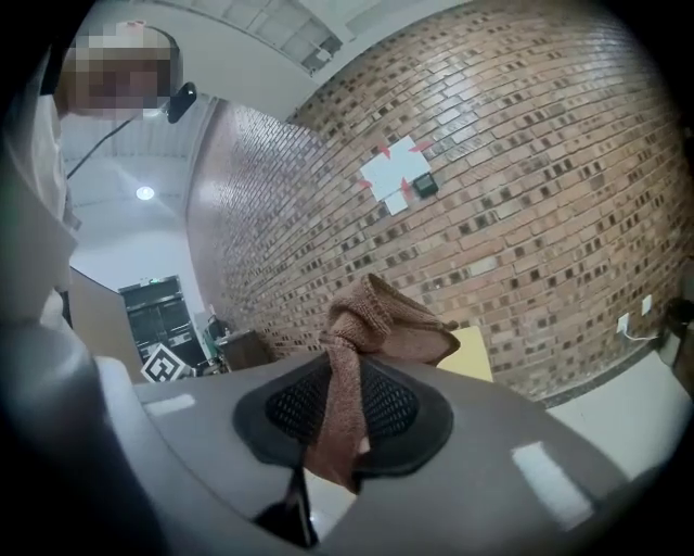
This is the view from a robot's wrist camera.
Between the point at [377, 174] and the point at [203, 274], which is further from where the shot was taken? The point at [203, 274]
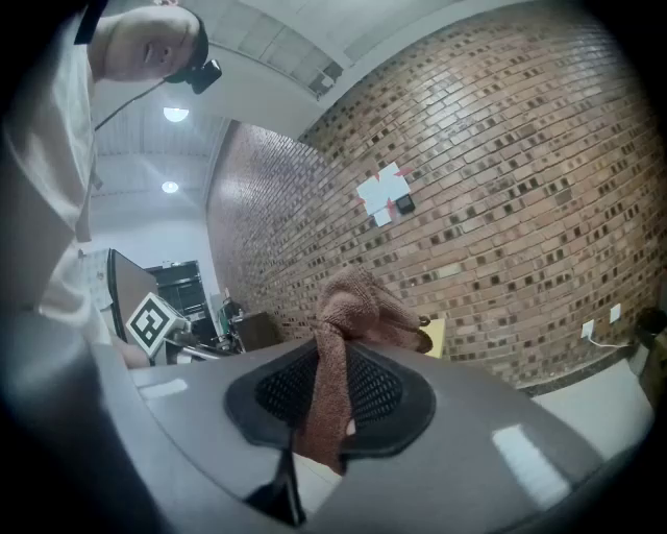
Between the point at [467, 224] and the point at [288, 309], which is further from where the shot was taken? The point at [288, 309]
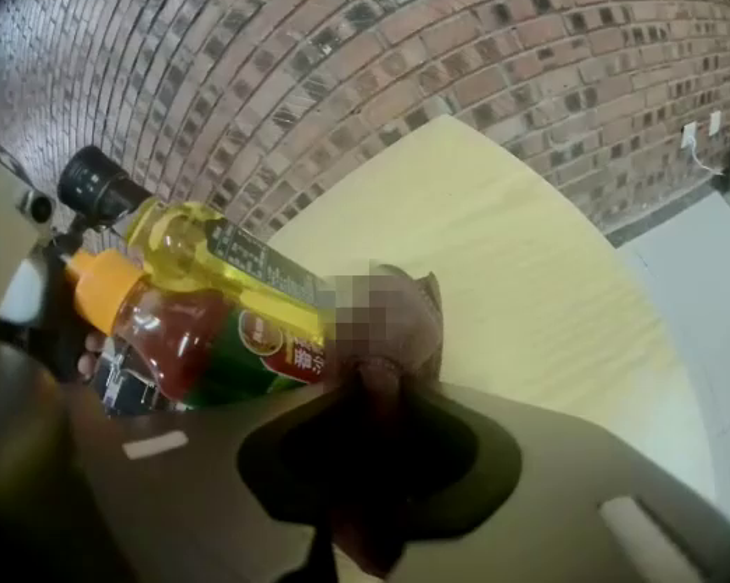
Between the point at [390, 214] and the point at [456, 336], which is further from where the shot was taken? The point at [390, 214]
